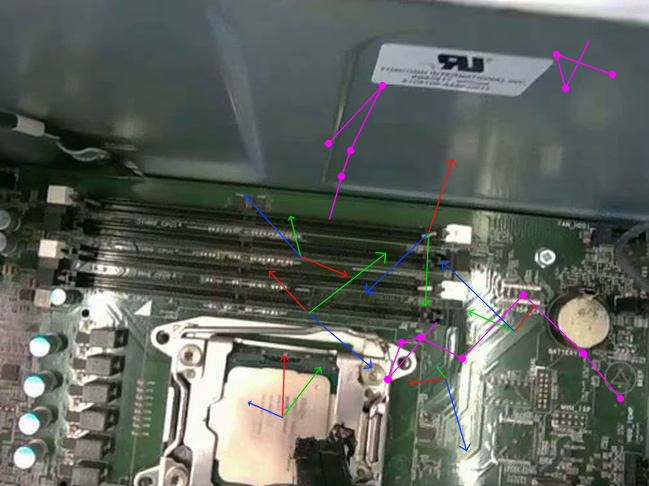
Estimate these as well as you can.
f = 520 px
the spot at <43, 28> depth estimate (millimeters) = 99
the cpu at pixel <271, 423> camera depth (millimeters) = 191
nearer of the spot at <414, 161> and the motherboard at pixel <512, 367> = spot at <414, 161>
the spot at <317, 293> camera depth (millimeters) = 203
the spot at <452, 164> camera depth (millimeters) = 163
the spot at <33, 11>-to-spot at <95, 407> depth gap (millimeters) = 100
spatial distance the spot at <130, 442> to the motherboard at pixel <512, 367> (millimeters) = 153
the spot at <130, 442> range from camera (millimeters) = 194
